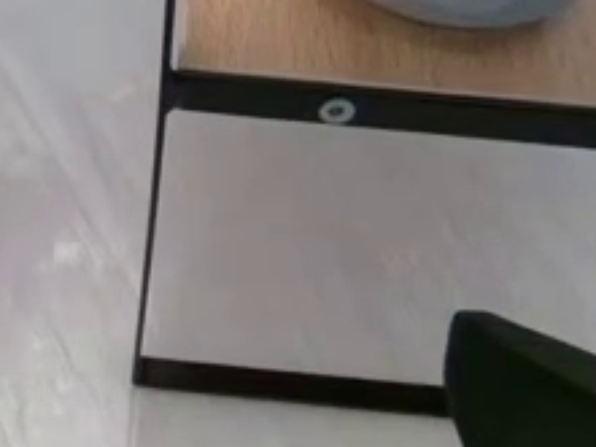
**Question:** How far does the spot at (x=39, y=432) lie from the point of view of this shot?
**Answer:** Depth: 27.5 cm.

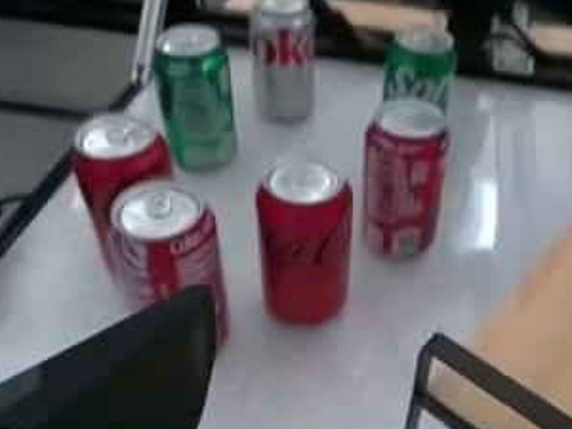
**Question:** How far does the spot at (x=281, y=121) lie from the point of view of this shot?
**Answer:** Depth: 67.2 cm.

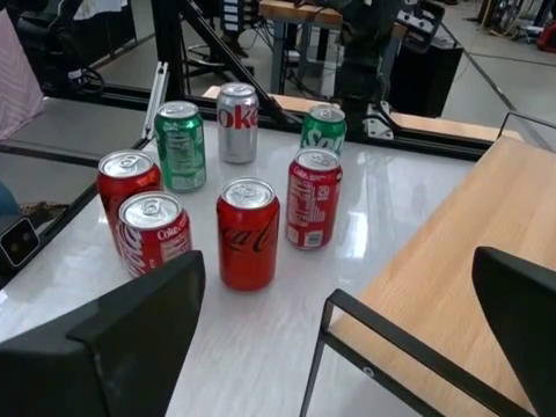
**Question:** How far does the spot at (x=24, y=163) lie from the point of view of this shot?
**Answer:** Depth: 213.9 cm.

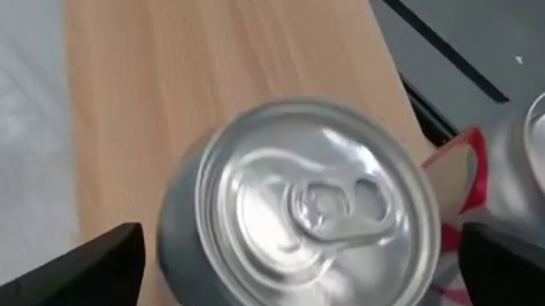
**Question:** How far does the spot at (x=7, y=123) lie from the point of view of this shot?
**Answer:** Depth: 35.7 cm.

